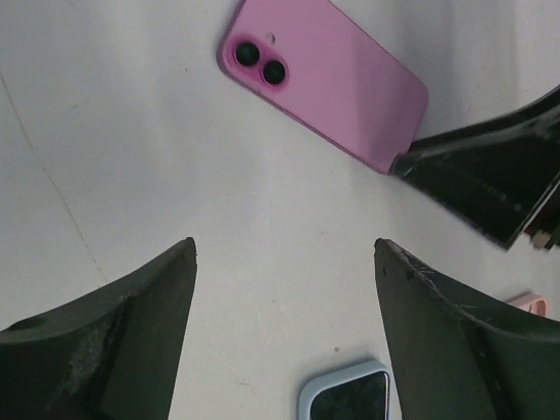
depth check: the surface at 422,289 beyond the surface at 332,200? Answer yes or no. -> no
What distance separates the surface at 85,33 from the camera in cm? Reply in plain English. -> From where the picture was taken, the surface at 85,33 is about 18 centimetres away.
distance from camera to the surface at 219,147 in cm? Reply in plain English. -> Relative to the camera, the surface at 219,147 sits at a depth of 22 centimetres.
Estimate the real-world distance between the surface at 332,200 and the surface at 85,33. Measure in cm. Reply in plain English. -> The surface at 85,33 lies at a distance from the surface at 332,200 of about 16 centimetres.
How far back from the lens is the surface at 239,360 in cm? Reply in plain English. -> The surface at 239,360 appears at a camera distance of 24 centimetres.
